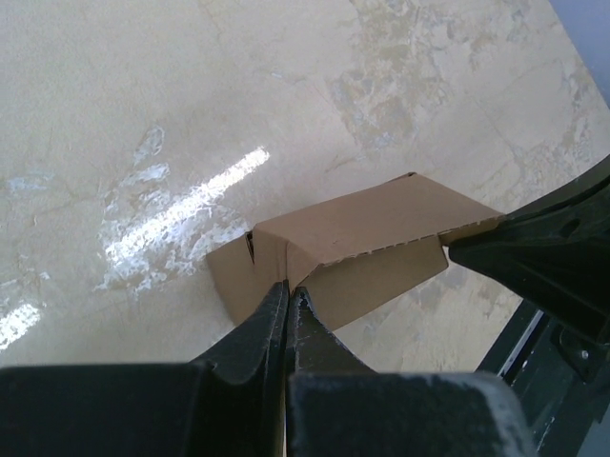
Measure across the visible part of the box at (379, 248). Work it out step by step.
Real size: about 17.8 cm
Opposite edges: (223, 300), (495, 210)
Apparent size = sqrt((495 - 223)^2 + (300 - 210)^2) = 287 px
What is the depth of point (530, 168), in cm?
42.7
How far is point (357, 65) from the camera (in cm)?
34.1
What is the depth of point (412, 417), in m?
0.031
